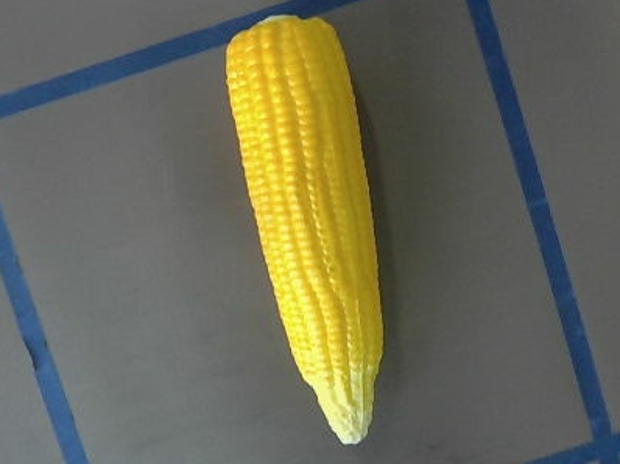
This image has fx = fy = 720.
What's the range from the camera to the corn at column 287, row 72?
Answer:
11.1 in
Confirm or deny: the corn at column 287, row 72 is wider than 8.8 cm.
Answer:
No
